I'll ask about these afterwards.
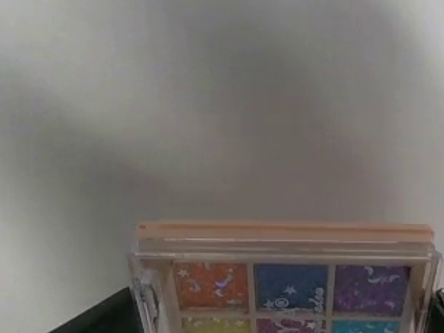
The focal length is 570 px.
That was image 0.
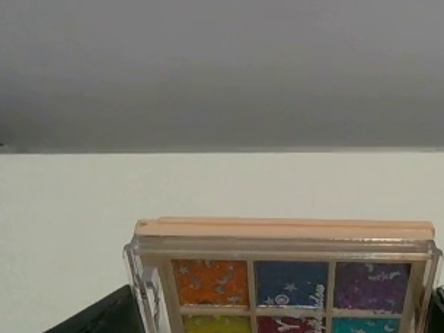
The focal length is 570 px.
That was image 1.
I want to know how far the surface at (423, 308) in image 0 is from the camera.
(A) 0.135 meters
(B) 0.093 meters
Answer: A
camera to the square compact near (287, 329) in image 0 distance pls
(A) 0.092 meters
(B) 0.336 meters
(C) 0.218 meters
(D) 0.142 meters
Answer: D
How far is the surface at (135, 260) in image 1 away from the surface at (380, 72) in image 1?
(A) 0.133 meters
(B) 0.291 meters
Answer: B
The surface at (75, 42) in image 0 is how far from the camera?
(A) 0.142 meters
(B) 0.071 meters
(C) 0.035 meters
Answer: A
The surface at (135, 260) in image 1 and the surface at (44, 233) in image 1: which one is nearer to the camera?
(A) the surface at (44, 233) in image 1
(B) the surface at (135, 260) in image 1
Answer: B
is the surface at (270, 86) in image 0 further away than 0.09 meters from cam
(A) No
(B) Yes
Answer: B
